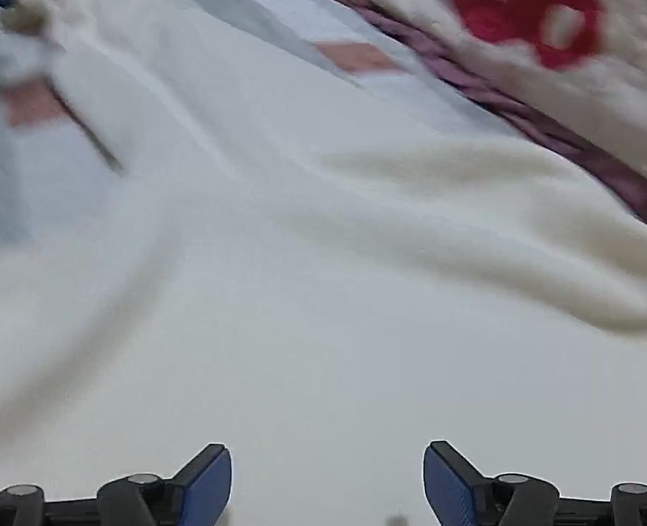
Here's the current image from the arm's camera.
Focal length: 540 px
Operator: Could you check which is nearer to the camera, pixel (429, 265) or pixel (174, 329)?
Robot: pixel (174, 329)
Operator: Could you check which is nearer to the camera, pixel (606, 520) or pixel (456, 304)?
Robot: pixel (606, 520)
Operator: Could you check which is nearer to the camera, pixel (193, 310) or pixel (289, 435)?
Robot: pixel (289, 435)
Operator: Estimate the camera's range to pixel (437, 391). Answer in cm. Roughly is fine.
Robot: 22
